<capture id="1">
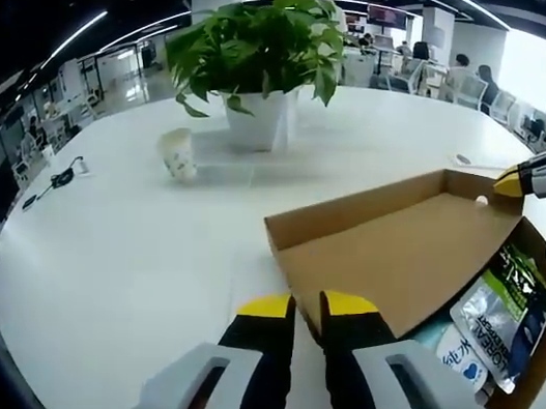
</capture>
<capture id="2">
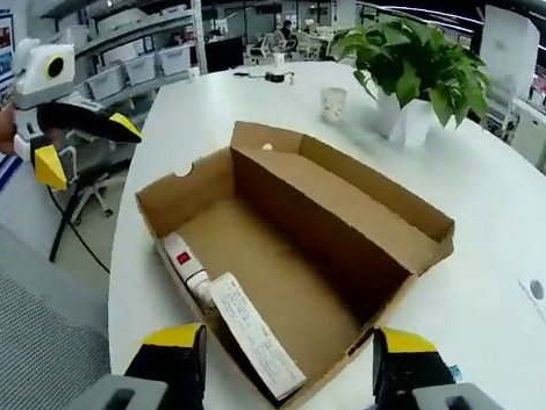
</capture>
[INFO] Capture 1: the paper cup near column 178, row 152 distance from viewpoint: 34 cm.
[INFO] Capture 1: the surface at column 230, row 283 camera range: 24 cm.
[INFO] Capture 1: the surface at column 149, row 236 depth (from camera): 29 cm.
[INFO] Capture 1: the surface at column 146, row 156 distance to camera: 48 cm.
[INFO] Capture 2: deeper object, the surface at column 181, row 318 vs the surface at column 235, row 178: The surface at column 235, row 178.
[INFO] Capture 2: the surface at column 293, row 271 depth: 29 cm.
